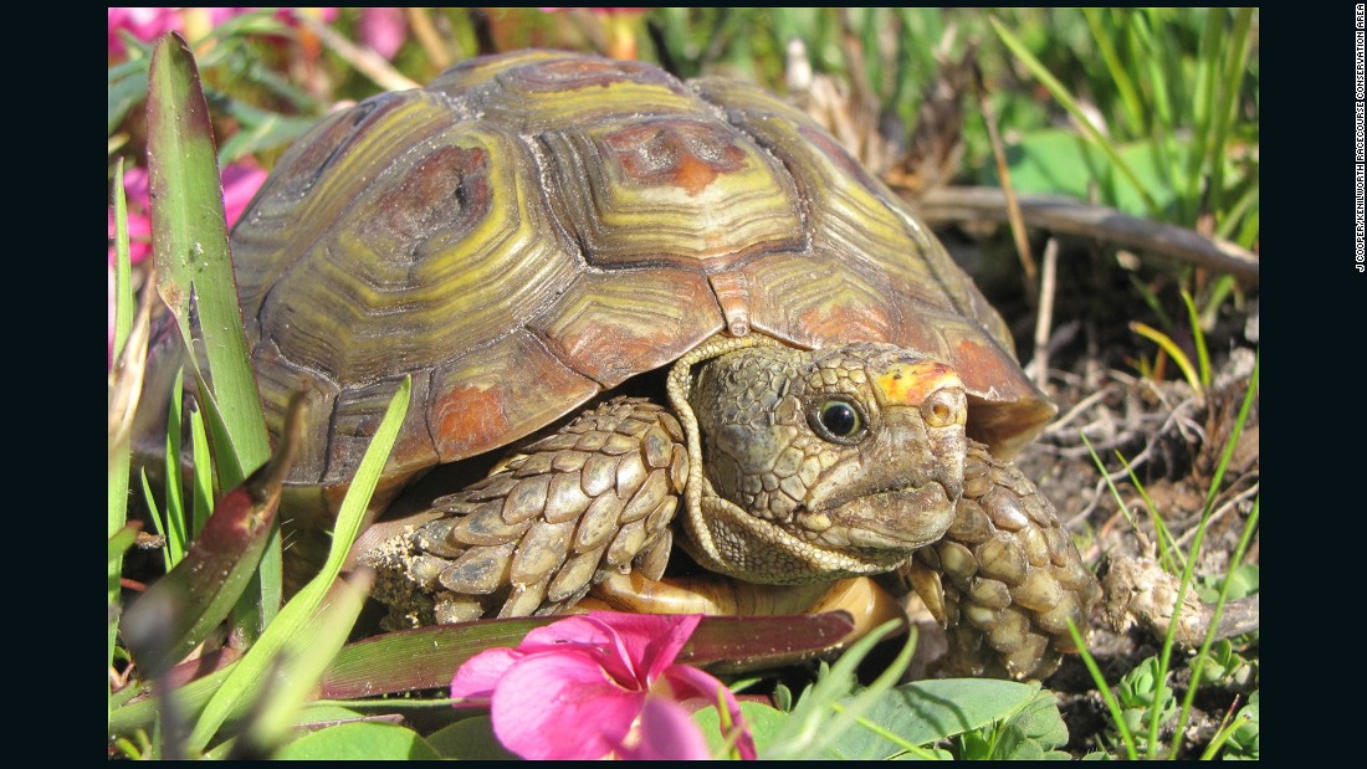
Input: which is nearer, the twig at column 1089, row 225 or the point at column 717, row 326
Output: The point at column 717, row 326
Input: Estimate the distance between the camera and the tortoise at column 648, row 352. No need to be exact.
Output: 14cm
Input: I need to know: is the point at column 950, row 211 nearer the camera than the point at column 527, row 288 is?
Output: Nope
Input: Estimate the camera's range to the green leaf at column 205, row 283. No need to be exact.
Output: 13cm
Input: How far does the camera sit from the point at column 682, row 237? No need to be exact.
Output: 14cm
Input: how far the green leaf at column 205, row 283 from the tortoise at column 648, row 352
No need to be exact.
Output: 3cm
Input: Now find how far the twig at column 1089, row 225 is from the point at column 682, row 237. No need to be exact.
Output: 7cm
